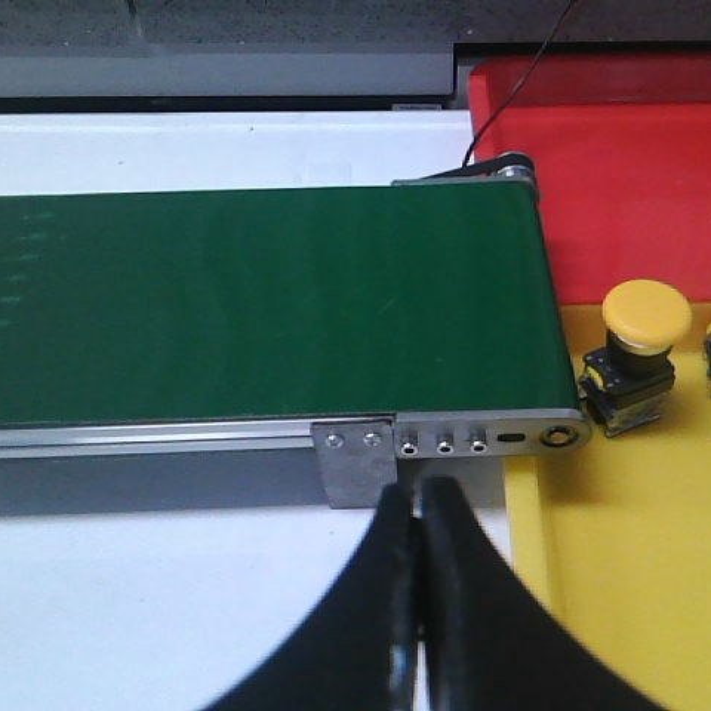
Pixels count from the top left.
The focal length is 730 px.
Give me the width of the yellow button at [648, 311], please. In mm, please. 36 mm.
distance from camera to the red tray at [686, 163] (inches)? 20.1 in.
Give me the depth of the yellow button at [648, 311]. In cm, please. 31.8 cm.
